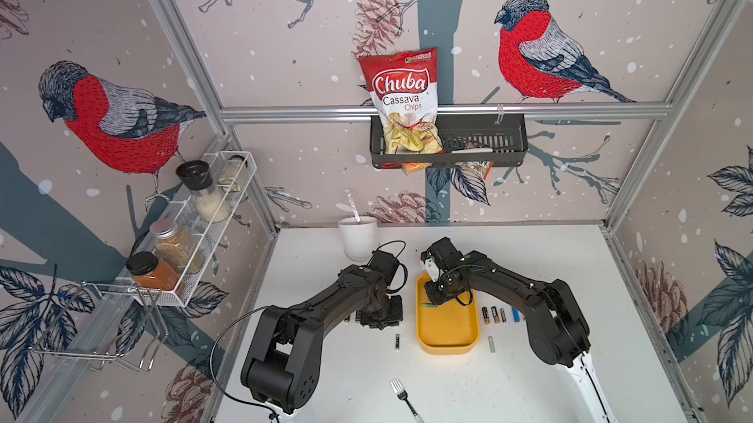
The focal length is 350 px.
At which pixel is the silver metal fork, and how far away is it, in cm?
(399, 391), 86.9 cm
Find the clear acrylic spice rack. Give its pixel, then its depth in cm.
(208, 193), 77.1 cm
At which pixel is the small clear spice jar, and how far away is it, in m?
(234, 168), 0.884 m
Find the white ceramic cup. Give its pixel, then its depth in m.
(359, 239), 1.082 m
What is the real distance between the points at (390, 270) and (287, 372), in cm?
35.7
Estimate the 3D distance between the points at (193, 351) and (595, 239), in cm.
123.5
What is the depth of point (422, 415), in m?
0.832
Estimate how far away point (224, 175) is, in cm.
86.3
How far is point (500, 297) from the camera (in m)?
0.702
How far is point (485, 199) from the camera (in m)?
1.228
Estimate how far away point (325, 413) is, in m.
0.860
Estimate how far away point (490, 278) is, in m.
0.728
